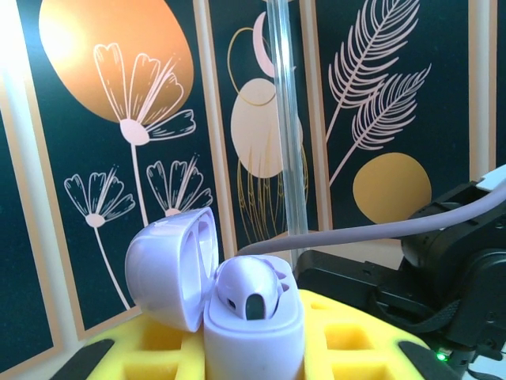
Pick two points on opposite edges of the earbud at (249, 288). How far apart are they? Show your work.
True span: about 1.3 cm
Edge pixels: (249, 256), (249, 319)
Span in the image = 319 - 256 = 63 px
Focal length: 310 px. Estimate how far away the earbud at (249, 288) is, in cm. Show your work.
Depth = focal length * true span / span in the image = 310 * 1.3 / 63 = 6.4 cm
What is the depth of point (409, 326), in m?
0.190
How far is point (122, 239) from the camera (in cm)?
52.2
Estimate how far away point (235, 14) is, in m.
0.715
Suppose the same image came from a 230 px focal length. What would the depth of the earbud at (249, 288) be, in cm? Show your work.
Depth = focal length * true span / span in the image = 230 * 1.3 / 63 = 4.7 cm
